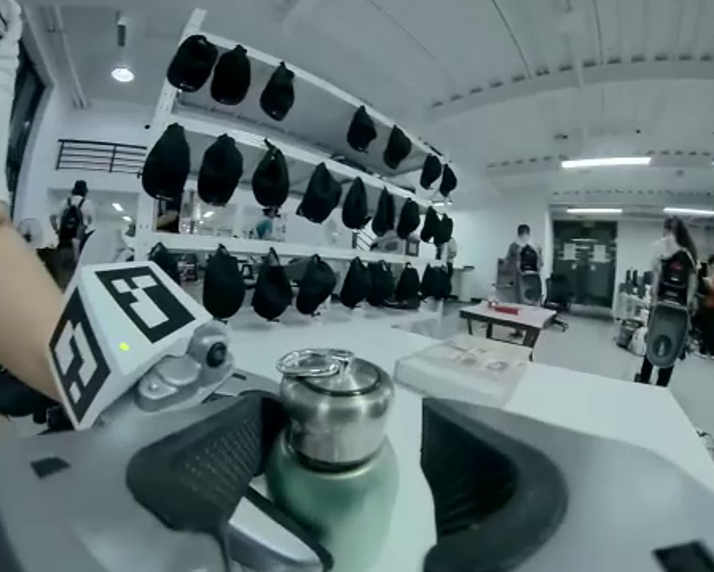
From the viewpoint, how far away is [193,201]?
0.706 meters

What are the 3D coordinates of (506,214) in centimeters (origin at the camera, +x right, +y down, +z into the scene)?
(314.7, -147.8, 455.3)

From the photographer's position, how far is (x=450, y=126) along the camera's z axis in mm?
2794

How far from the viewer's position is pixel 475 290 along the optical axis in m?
5.162

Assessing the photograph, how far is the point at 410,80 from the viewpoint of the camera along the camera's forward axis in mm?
1997

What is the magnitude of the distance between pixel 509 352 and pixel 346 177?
1.064 m

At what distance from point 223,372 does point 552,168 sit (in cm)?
487.8

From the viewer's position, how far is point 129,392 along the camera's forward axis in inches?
3.23

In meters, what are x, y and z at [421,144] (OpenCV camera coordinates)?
(0.472, -1.006, 1.545)

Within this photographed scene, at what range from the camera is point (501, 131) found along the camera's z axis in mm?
2706

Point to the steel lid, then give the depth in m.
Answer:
[332, 411], 0.095 m

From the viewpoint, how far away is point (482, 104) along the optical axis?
6.607 ft

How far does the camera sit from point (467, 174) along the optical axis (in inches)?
158.73

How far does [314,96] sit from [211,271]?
1.011 m

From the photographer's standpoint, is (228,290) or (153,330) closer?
(153,330)

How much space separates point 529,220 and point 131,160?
362.22 inches

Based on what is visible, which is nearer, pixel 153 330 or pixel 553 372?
pixel 153 330

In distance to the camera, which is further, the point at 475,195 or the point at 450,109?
the point at 475,195
